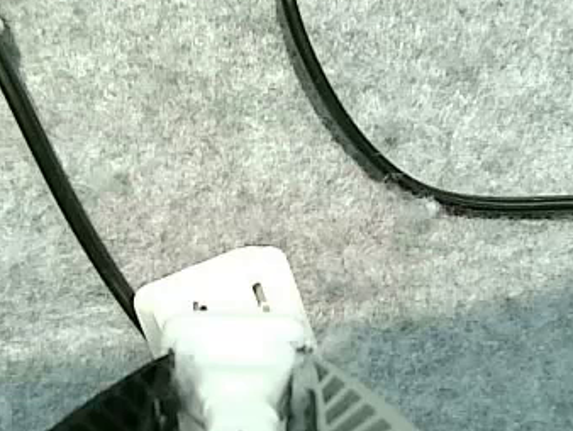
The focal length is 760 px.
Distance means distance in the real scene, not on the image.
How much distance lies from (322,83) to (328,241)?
0.115ft

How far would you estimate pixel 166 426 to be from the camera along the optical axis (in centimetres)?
12.2

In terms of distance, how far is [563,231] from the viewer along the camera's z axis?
190 millimetres

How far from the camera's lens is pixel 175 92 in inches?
6.61

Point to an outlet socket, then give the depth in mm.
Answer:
(221,291), 151 mm

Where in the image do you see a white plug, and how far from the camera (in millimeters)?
[231,426], 117 millimeters

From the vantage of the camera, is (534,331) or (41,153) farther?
(534,331)

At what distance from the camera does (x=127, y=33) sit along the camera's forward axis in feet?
0.543

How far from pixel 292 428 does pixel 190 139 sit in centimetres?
7.0

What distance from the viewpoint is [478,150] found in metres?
0.184

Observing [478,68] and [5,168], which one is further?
[478,68]

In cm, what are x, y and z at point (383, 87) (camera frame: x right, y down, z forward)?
(2.2, -2.9, 17.9)

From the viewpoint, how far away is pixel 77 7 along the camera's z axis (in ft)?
0.535

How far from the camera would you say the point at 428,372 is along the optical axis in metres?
0.182

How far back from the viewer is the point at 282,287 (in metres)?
0.153

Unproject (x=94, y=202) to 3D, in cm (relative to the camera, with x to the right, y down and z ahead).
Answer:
(-4.2, -0.3, 16.4)

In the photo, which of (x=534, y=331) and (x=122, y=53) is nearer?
(x=122, y=53)

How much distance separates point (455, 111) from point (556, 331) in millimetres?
59
